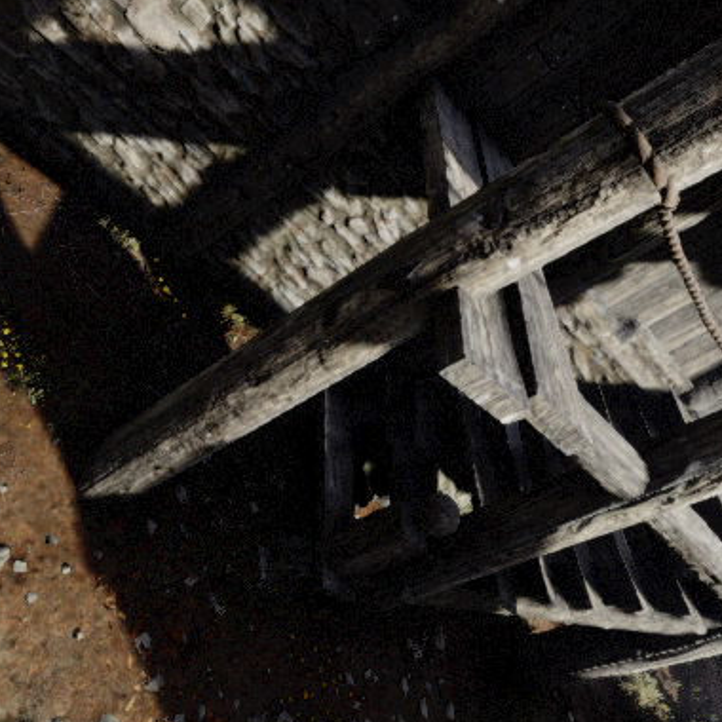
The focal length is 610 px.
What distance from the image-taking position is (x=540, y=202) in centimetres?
250

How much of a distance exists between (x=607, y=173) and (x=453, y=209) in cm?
65

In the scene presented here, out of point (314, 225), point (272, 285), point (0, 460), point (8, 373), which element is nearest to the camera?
point (0, 460)

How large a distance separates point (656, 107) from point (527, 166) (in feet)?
1.67

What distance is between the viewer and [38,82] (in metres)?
4.00

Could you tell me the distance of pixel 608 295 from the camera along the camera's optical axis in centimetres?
588

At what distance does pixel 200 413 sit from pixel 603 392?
4818 mm

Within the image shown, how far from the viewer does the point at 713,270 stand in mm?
5758

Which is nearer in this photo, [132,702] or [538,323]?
[538,323]

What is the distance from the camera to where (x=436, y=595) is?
16.6 ft

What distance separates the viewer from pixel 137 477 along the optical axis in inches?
143

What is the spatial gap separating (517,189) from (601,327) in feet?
13.0

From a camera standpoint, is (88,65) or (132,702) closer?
(132,702)

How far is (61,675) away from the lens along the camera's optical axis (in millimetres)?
3299

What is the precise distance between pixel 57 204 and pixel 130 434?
2.18 metres

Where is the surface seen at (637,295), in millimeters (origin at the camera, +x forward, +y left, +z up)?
(5906, -2546, 654)

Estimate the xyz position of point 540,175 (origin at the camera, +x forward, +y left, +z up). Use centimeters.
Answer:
(250, -73, 77)

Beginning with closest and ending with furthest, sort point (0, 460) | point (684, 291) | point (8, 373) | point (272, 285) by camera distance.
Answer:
point (0, 460)
point (8, 373)
point (272, 285)
point (684, 291)

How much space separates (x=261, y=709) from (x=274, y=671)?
0.26 metres

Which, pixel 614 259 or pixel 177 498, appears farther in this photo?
pixel 614 259

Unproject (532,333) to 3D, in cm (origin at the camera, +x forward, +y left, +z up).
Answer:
(303, -81, 15)

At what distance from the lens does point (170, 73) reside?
13.1ft

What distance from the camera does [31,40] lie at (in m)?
3.78
